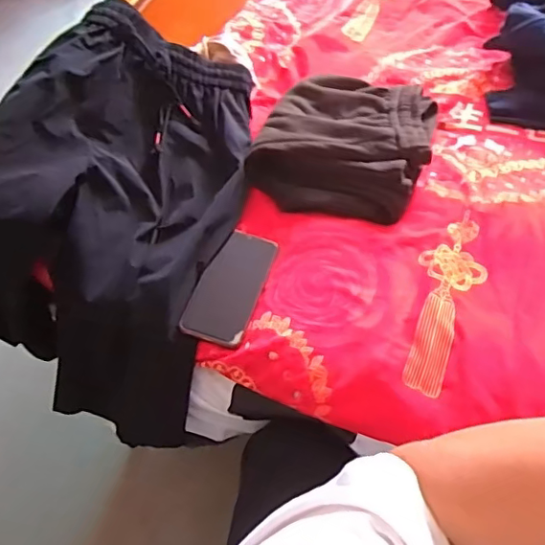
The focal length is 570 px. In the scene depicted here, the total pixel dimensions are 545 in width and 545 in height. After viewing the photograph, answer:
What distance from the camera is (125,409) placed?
71.4cm

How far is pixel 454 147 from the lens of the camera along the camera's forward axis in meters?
0.866

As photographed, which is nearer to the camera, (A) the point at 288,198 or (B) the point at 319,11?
(A) the point at 288,198

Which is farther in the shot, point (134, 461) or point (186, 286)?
point (134, 461)

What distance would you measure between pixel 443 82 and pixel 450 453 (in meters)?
0.824

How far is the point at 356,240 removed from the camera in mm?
732

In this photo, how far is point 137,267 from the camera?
26.90 inches

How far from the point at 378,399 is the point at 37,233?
1.380ft

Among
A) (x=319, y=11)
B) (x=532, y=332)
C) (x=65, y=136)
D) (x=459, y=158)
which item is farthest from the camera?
(x=319, y=11)

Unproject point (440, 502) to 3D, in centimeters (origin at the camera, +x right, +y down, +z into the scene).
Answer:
(8.5, 11.7, 28.3)

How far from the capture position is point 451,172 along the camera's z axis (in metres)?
0.810

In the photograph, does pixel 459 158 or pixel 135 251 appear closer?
pixel 135 251

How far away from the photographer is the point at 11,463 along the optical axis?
118.8 centimetres

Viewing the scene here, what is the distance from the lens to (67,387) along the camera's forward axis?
0.719 metres

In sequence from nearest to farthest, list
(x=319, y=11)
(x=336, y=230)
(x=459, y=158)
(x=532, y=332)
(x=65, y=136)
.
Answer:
(x=532, y=332)
(x=65, y=136)
(x=336, y=230)
(x=459, y=158)
(x=319, y=11)

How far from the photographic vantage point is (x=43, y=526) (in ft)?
3.962

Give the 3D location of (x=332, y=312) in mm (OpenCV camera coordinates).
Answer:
(70, 47, 657)

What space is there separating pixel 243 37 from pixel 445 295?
606 millimetres

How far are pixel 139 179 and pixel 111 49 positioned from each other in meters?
0.174

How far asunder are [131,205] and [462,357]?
0.432 m

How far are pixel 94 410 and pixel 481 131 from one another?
70.7 cm

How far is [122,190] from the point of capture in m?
0.711

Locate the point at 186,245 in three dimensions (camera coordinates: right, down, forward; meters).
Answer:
(-0.107, -0.033, 0.713)
